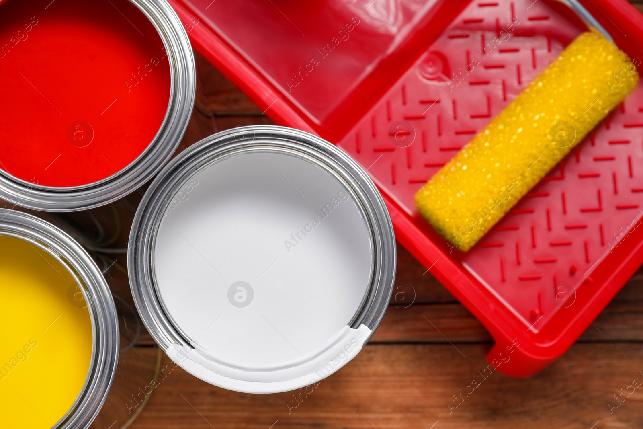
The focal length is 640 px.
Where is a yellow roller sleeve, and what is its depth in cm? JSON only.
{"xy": [527, 139], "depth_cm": 32.3}
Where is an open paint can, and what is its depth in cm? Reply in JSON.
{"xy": [261, 259], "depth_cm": 27.0}
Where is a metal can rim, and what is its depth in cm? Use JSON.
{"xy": [235, 146], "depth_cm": 26.4}
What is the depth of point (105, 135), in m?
0.264
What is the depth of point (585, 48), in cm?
32.8
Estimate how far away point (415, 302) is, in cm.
34.9
